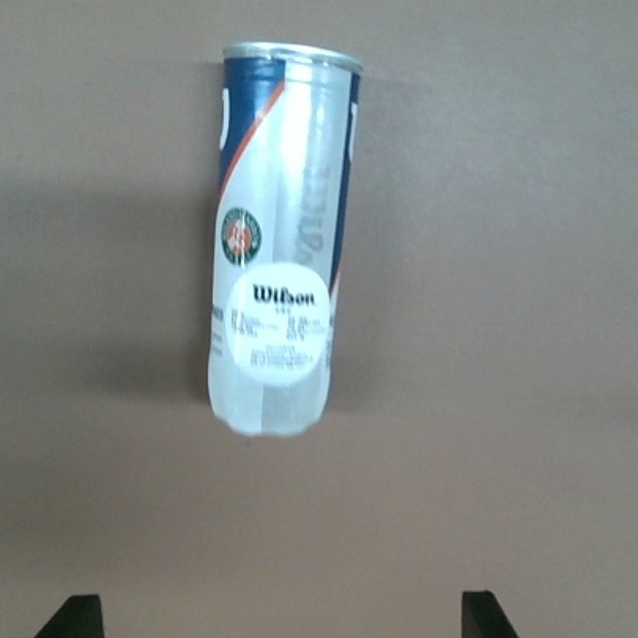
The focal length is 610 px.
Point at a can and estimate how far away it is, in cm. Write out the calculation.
Position in the image: (290, 95)
Endpoints: (273, 433), (293, 45)
Apparent size = √((293 − 273)² + (433 − 45)²) = 389 px
Actual size ≈ 20.6 cm
Depth = focal length × actual size ÷ apparent size = 610 × 20.6 ÷ 389 = 32.3 cm
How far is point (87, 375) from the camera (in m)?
0.418
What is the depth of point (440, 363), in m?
0.420
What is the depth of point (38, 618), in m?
0.482
